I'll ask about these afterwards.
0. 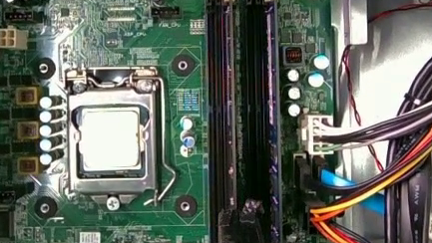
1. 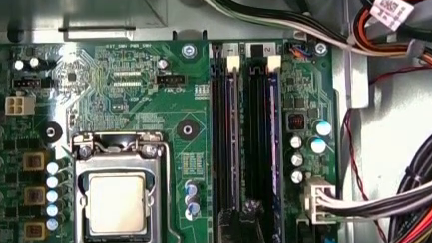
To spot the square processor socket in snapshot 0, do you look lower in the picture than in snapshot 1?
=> no
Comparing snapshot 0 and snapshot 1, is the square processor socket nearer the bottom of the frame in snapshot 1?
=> yes
